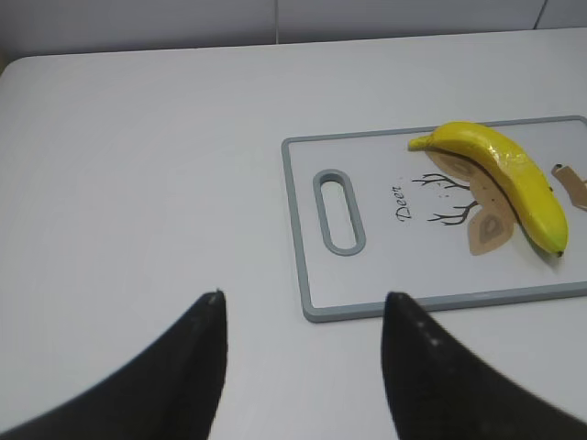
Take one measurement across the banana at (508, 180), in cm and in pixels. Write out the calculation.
Physical size ≈ 15.9 cm
Edge pixels: (437, 127), (567, 224)
Size in the image = √((567 − 437)² + (224 − 127)²) = 162 px
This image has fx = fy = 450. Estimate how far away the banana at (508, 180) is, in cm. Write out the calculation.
Depth = focal length × physical size ÷ size in the image = 450 × 15.9 ÷ 162 = 44.2 cm
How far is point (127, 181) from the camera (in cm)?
48.3
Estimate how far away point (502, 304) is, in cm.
38.1
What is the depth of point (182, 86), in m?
0.595
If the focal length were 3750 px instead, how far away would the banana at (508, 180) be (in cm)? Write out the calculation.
Depth = focal length × physical size ÷ size in the image = 3750 × 15.9 ÷ 162 = 368.1 cm
